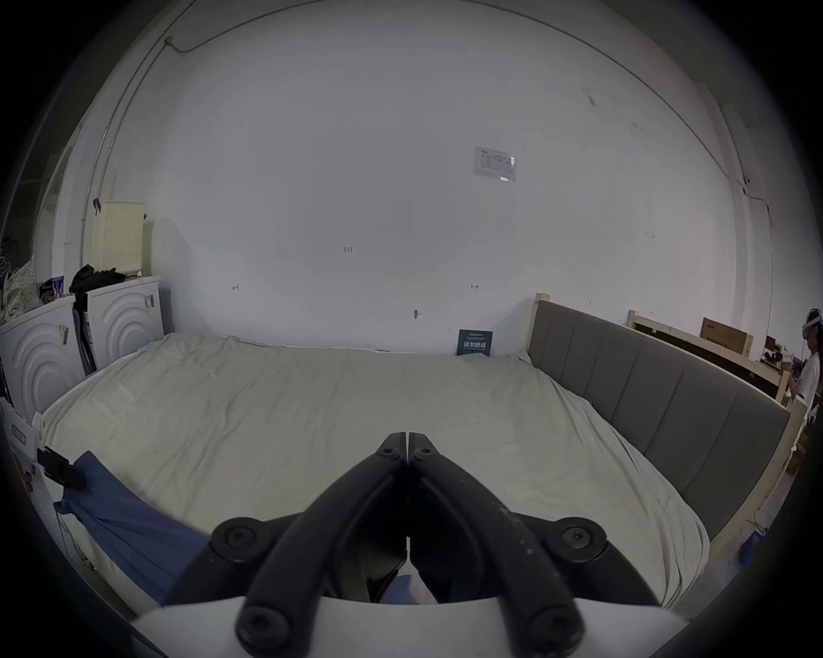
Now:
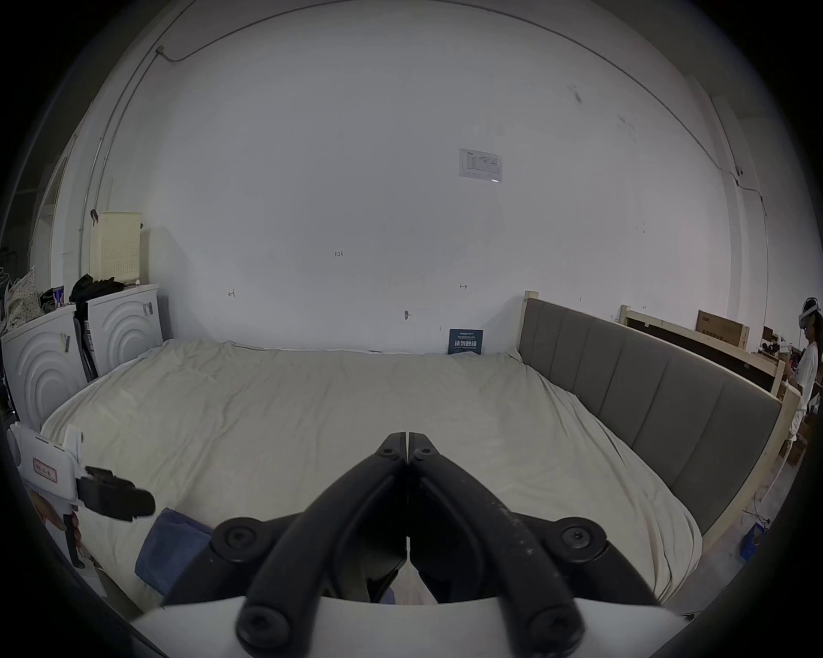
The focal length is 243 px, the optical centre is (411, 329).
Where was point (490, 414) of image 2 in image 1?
[504, 418]
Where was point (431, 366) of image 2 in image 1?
[442, 367]
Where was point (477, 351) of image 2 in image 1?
[486, 353]
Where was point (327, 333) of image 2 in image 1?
[334, 330]
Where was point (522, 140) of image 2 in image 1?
[536, 140]
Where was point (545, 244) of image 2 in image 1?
[556, 246]
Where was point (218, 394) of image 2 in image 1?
[221, 392]
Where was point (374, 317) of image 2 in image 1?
[383, 315]
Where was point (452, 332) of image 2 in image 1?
[461, 332]
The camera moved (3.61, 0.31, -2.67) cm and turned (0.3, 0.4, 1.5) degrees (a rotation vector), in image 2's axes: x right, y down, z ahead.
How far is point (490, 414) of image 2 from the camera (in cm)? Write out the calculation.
In image 1: (504, 418)
Lens distortion: too large to triangulate
Depth by eye ≈ 64.9 cm
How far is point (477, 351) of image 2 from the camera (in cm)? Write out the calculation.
In image 1: (486, 353)
Lens distortion: small
Without the rotation = (486, 353) rotated by (-0.3, -0.4, -1.5) degrees = (485, 352)
Shift in x = 485 − 477 = 8 px, too small to triangulate
Depth by eye ≈ 125.6 cm
